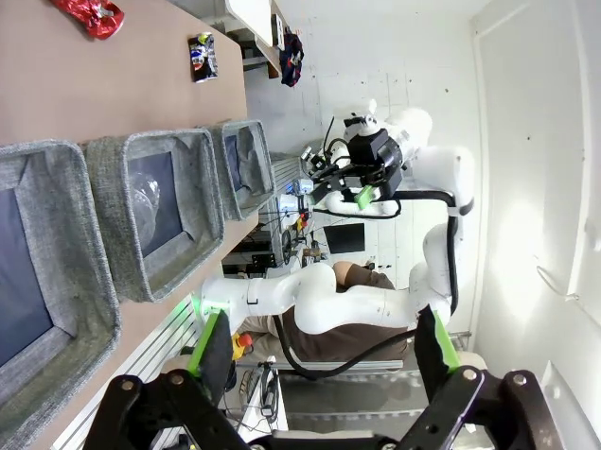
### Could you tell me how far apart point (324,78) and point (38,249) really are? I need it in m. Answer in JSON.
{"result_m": 3.55}

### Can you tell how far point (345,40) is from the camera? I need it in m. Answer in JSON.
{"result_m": 3.26}

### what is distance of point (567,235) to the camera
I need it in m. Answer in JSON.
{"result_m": 1.87}

